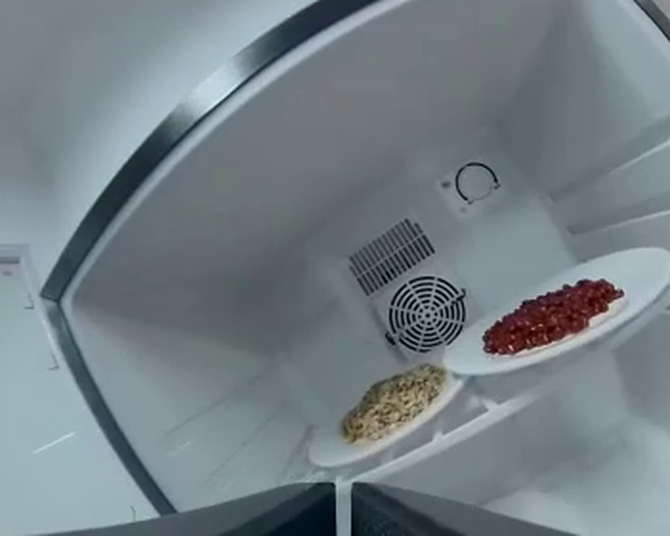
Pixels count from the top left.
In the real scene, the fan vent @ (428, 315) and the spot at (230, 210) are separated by 21.6 cm, point to point.
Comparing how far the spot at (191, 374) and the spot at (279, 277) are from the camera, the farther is the spot at (279, 277).
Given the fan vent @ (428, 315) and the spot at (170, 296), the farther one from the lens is the fan vent @ (428, 315).
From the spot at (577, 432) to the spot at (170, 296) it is 45.0 cm.
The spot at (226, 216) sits 18.6 cm from the camera.
